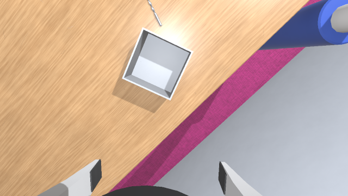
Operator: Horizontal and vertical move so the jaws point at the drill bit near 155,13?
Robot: 2.6 centimeters to the left, 17.3 centimeters up
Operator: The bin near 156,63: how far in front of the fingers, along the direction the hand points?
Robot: 25.7 centimeters
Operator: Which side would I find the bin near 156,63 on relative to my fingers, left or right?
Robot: left
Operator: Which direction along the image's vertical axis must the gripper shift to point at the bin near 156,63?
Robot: up
